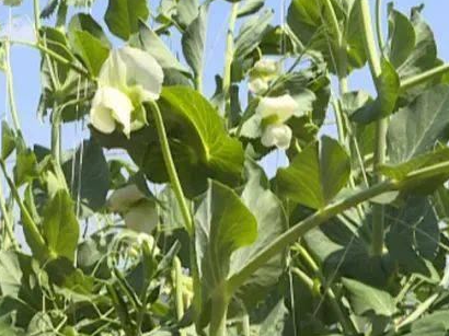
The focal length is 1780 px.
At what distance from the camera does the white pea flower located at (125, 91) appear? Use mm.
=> 652
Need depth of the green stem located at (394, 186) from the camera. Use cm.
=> 62.6
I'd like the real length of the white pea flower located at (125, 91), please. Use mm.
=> 33
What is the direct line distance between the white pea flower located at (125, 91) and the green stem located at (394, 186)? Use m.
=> 0.107
